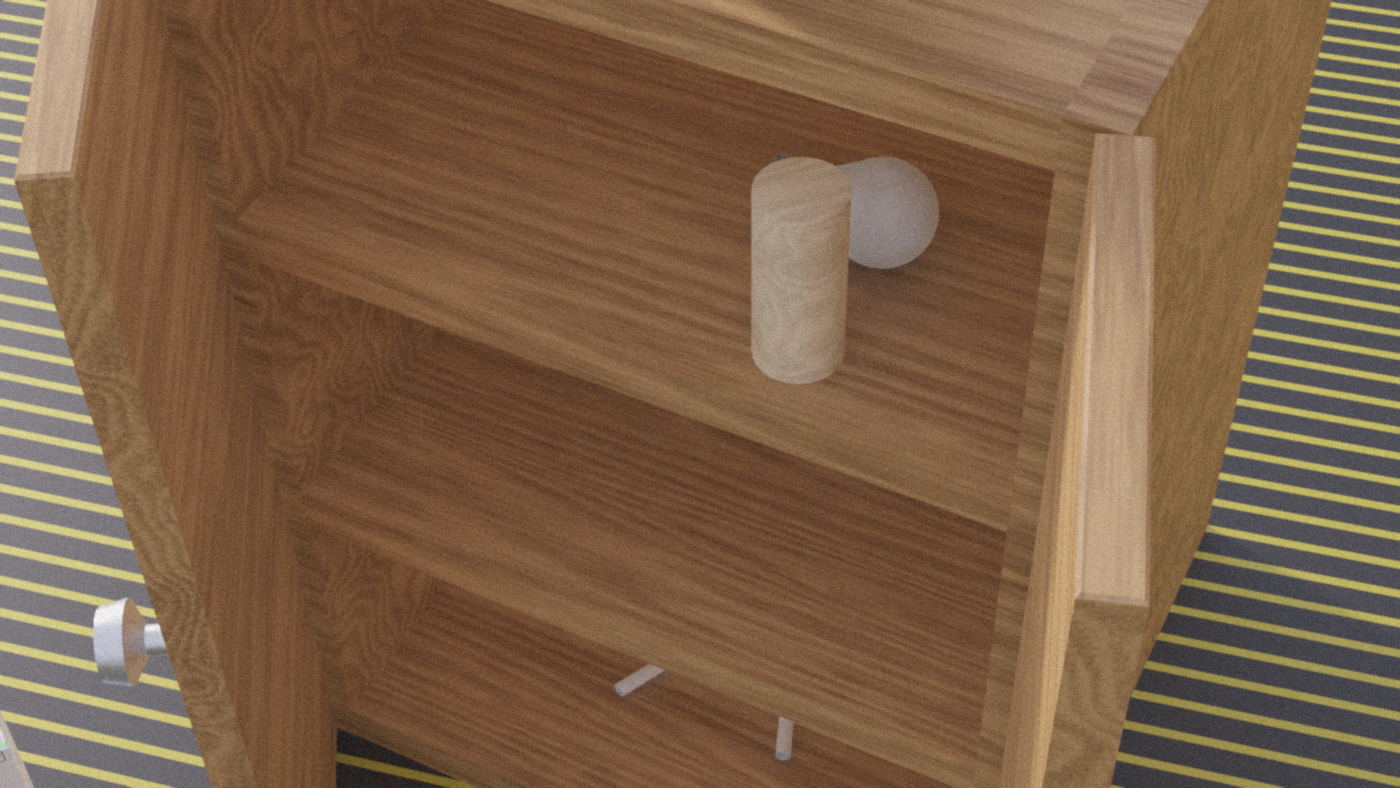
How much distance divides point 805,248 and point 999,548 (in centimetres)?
21.0

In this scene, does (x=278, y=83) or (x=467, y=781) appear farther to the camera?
(x=467, y=781)

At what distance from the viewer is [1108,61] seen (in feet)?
1.71

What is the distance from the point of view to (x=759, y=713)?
2.907 feet

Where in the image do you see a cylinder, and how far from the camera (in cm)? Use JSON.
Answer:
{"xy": [799, 268], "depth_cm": 60.4}

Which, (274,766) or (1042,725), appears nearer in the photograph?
(1042,725)

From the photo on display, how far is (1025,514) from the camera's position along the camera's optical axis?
610 mm

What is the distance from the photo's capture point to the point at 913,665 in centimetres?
73.4

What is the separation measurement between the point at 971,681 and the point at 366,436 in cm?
24.7

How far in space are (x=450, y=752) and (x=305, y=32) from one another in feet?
1.05

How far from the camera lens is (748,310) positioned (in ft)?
2.17

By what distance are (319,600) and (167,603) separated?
0.734 ft

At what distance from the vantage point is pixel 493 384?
830 millimetres

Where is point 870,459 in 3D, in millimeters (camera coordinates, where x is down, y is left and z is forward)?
(19, -50, 627)

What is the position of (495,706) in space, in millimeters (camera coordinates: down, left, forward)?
(130, 85, 891)

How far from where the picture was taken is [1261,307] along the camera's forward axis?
1.07 meters

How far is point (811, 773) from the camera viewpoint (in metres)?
0.86
